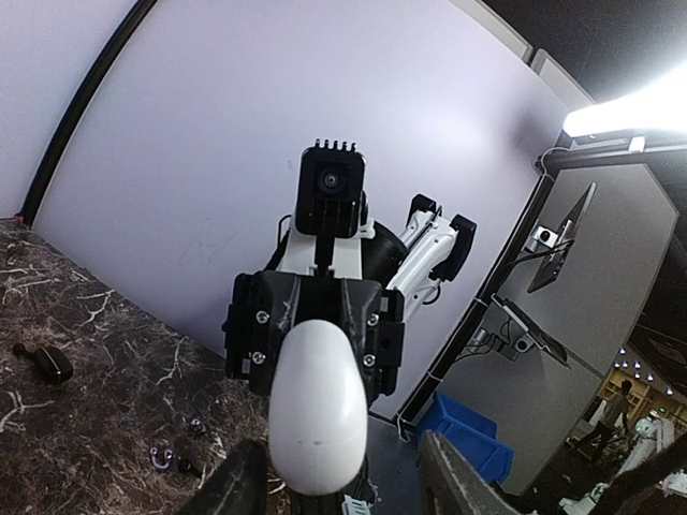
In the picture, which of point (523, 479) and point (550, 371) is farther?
point (523, 479)

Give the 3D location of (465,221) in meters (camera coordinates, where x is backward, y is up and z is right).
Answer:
(-0.463, 0.049, 0.172)

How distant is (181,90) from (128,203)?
0.868ft

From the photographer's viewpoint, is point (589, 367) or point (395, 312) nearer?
point (395, 312)

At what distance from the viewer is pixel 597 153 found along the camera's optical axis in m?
0.585

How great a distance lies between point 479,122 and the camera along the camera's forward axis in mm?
744

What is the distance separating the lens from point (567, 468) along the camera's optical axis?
3133 millimetres

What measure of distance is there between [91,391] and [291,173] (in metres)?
0.534

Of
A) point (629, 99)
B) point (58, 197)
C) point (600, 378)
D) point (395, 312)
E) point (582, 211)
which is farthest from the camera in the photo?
point (600, 378)

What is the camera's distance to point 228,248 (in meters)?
0.733

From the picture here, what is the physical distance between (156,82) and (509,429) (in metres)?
1.447

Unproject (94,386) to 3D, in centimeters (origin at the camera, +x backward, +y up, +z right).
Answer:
(-37.9, -16.1, -30.3)

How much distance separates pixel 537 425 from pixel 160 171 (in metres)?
1.413

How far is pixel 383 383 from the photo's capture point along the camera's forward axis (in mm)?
207

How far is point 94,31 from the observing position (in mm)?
552

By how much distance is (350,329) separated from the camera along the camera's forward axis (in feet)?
0.442

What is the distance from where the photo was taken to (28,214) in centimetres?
64.5
